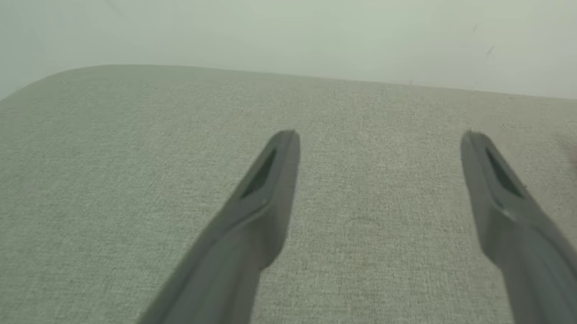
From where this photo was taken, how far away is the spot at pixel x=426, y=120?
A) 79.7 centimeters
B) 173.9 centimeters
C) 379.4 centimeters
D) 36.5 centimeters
D
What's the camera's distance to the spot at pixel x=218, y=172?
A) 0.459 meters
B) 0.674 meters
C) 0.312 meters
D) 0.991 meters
C
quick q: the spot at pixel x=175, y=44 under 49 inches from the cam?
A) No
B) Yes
B
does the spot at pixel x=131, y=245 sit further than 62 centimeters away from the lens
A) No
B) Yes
A
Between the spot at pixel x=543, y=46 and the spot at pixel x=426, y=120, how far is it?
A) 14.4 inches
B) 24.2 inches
A
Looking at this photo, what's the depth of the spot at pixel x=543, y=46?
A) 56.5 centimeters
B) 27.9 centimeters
A
